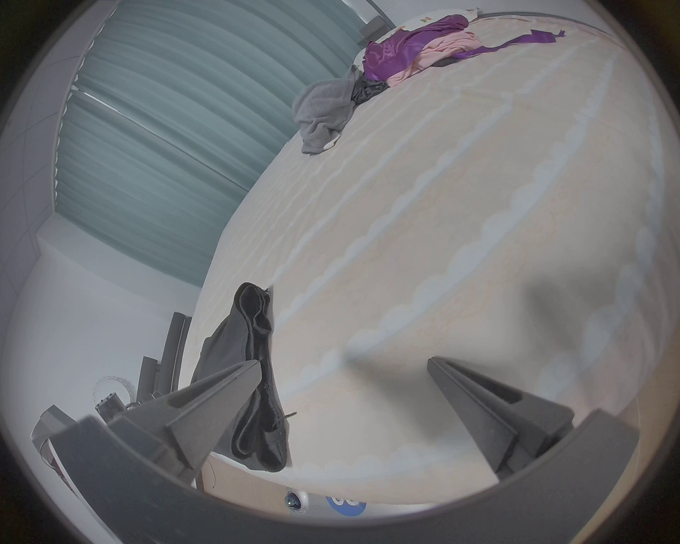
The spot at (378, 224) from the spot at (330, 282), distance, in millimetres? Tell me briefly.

They're about 66 millimetres apart.

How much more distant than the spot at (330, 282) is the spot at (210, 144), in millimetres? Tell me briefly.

916 millimetres more distance.

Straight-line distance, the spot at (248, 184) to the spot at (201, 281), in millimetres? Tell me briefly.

1539 millimetres or so.

